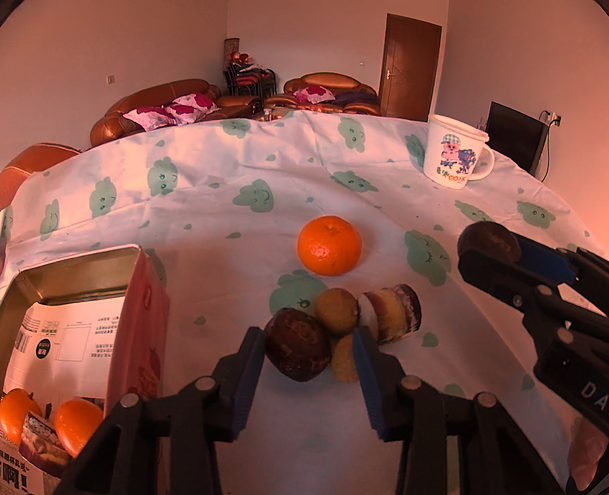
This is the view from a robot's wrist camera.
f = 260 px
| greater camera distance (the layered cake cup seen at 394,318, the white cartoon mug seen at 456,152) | white cartoon mug |
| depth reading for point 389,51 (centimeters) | 308.8 |
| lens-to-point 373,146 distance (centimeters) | 38.7 |
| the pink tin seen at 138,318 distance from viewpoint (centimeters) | 11.3 |
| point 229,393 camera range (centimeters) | 6.8 |
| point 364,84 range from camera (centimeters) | 350.4 |
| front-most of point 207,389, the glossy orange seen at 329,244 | point 207,389 |
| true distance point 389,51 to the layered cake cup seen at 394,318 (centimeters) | 449.9 |
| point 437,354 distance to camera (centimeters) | 14.2 |
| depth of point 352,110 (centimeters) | 297.5 |
